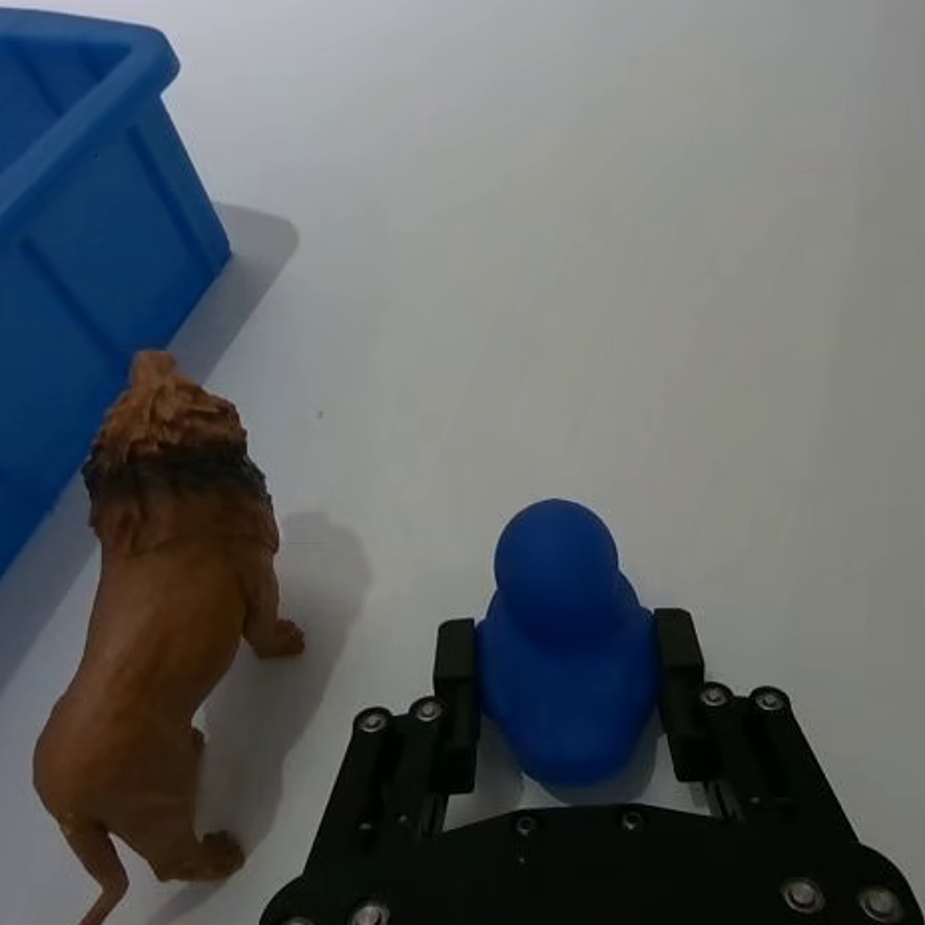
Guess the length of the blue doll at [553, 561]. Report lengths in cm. I make the blue doll at [553, 561] about 5.6 cm.
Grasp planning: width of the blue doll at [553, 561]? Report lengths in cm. Just about 3.5 cm.
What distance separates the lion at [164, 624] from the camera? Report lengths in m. That's 0.142 m.
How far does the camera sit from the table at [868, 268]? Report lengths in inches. About 9.7 in.
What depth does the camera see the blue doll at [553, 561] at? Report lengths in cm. It's roughly 15.0 cm from the lens.
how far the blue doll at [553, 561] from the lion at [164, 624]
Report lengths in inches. They're about 2.8 in apart.
